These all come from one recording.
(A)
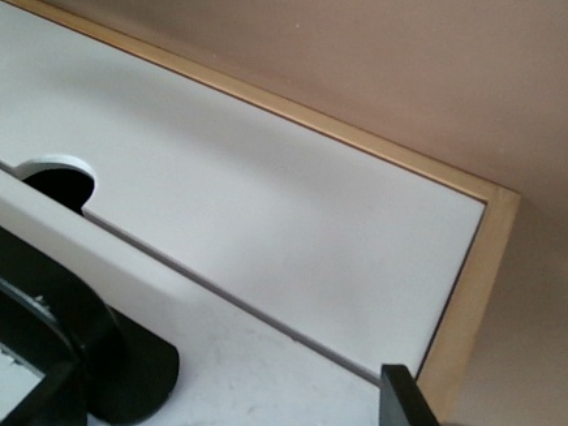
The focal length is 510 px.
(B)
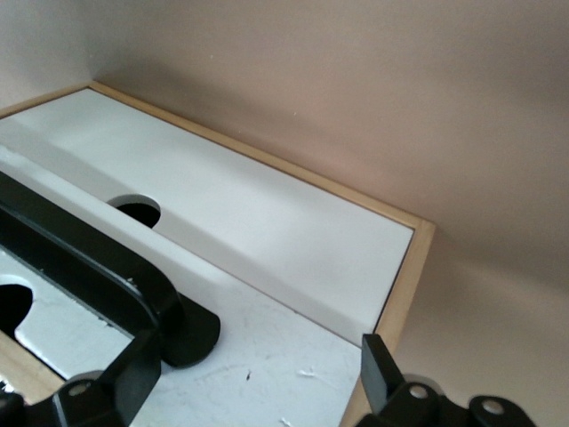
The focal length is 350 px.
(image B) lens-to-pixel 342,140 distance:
23 cm
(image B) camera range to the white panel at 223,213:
22 cm
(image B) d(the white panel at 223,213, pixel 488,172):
16 cm
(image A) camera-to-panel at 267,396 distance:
16 cm
